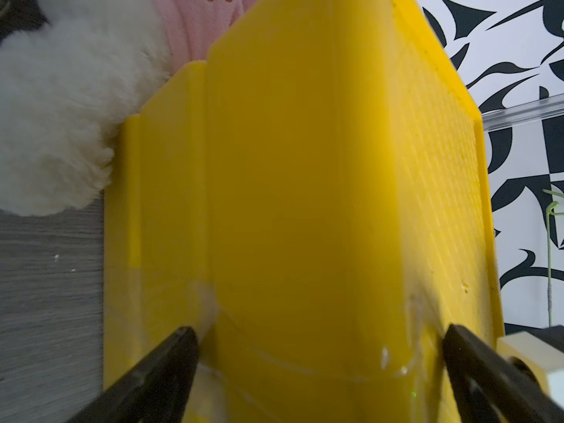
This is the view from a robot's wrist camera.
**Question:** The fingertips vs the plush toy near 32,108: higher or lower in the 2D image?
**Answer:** lower

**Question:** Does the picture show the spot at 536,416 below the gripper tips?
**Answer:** yes

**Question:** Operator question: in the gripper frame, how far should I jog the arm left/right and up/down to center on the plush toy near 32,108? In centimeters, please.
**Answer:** 13.4 centimeters to the left, 6.6 centimeters up

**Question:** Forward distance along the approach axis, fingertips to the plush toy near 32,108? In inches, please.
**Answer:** around 2.6 inches

